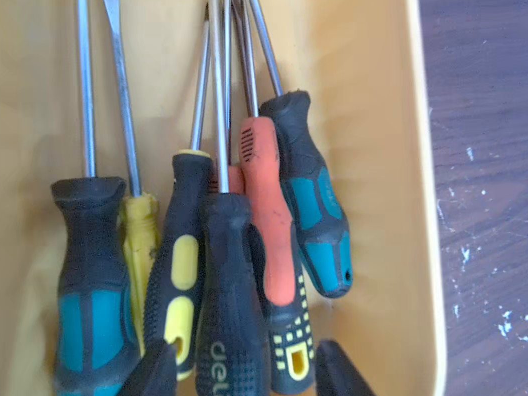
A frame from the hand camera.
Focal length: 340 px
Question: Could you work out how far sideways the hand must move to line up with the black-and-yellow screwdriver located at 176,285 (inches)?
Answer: left by 1.0 inches

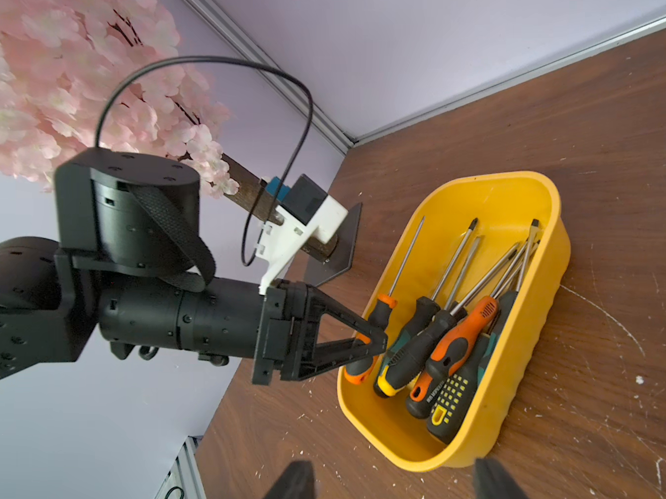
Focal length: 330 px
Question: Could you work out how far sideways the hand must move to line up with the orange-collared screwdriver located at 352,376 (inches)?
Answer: left by 1.1 inches

